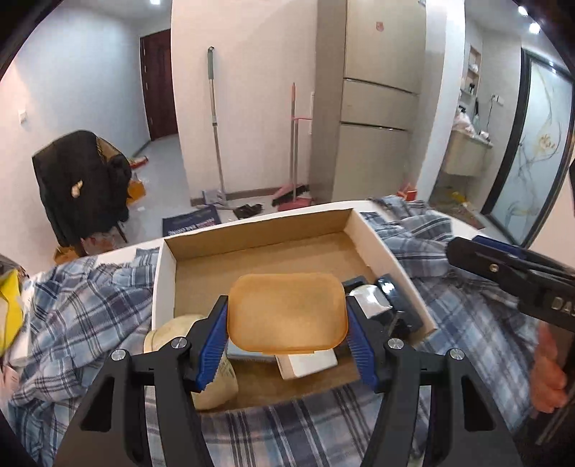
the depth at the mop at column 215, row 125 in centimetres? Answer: 124.4
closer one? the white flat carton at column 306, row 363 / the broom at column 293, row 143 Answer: white flat carton
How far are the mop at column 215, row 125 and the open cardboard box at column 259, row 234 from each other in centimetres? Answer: 131.5
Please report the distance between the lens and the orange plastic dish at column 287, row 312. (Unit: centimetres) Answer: 10.4
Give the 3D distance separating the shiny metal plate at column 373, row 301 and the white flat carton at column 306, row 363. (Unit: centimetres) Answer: 7.4
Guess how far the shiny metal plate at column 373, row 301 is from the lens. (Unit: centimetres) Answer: 16.8
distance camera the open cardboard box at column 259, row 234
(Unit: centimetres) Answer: 25.8
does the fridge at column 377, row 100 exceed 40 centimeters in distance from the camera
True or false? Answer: true
